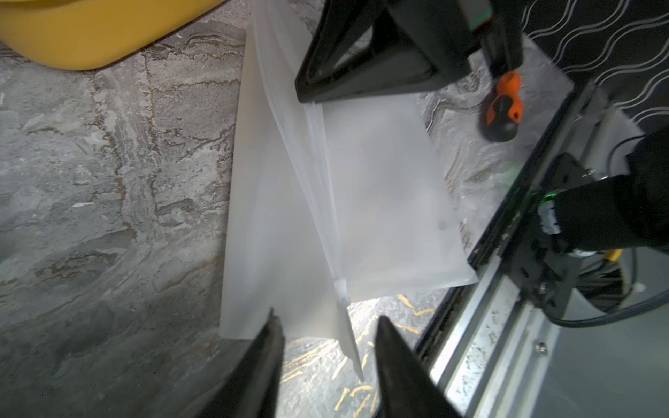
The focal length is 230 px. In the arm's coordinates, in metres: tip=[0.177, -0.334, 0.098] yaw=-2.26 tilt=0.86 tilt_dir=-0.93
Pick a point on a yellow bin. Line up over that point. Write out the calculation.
Yellow bin: pixel (68, 33)
Where the gripper would land: (298, 313)
Gap right in the image ≈ -0.165 m
Gap up in the image ≈ 0.162 m
Image right, in the arm's axes = (cos(yaw), sin(yaw)) = (cos(-2.26), sin(-2.26)) = (-0.636, -0.772)
Image up, in the arm's axes = (-sin(yaw), cos(yaw)) = (0.772, -0.636)
Move = gap right × image right + gap up × image up = -0.165 × (-0.636, -0.772) + 0.162 × (0.772, -0.636) = (0.230, 0.024) m
New position = tip + move = (0.177, -0.334) + (0.230, 0.024) = (0.407, -0.310) m
Length of the move = √(0.230² + 0.024²) = 0.231 m
Lined up before the move (within 0.02 m)? 0.231 ≥ 0.02, so no
